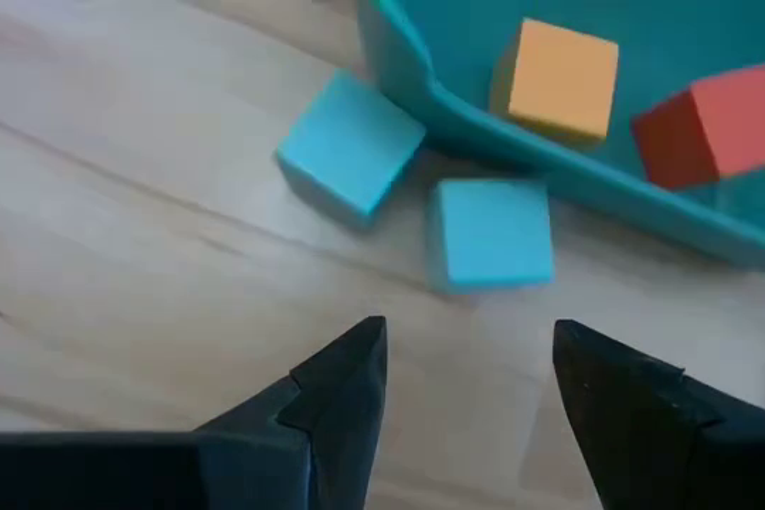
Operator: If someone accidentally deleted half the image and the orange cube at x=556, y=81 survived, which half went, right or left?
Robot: left
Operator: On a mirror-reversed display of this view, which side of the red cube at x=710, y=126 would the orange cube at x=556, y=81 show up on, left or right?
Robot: right
